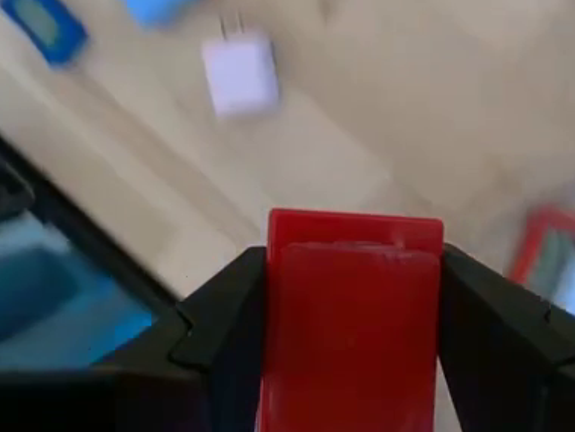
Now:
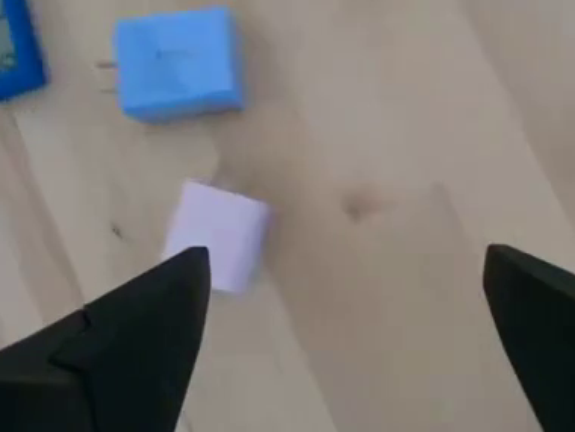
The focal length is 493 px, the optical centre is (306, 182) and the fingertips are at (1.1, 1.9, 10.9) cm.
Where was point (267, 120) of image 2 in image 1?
out of view
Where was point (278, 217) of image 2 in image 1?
[275, 42]
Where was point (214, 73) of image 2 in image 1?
out of view
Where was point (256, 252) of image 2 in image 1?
[272, 76]
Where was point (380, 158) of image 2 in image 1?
out of view
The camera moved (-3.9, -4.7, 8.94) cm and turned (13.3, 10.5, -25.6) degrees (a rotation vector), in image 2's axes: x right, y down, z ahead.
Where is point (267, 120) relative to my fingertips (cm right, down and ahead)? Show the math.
Same point in image 1: out of view, so can't triangulate
Estimated depth ~ 24.9 cm
Right of the camera = (x - centre x) * depth / focal length = (267 - 306) * 24.9 / 493 = -2.0 cm
Down from the camera = (y - centre y) * depth / focal length = (120 - 182) * 24.9 / 493 = -3.1 cm
From the fingertips = (right, down, depth) - fingertips = (-2.0, -3.1, 24.9) - (1.1, 1.9, 10.9) = (-3.1, -5.0, 14.0) cm
Is that point where the fingertips would close? no
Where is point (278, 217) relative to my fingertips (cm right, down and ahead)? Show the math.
Same point in image 1: (275, 42)
Lens distortion: small
Corrected for the turn = (275, 42) rotated by (-13.3, -10.5, 25.6) degrees = (226, 136)
Shift in y = 136 - 217 = -81 px
Pixels from centre = 136 - 182 = -46 px
Depth = (focal length * move down - pixels from centre * move ahead) / shift = (493 * (-4.7) - (-46) * 8.94) / (-81) = (-2317.1 - (-411.24)) / (-81) = -1905.86 / (-81) = 23.5 cm
Right of the camera = (x - centre x) * depth / focal length = (278 - 306) * 23.5 / 493 = -1.3 cm
Down from the camera = (y - centre y) * depth / focal length = (217 - 182) * 23.5 / 493 = 1.7 cm
From the fingertips = (right, down, depth) - fingertips = (-1.3, 1.7, 23.5) - (1.1, 1.9, 10.9) = (-2.4, -0.2, 12.6) cm
Is that point where the fingertips would close? no
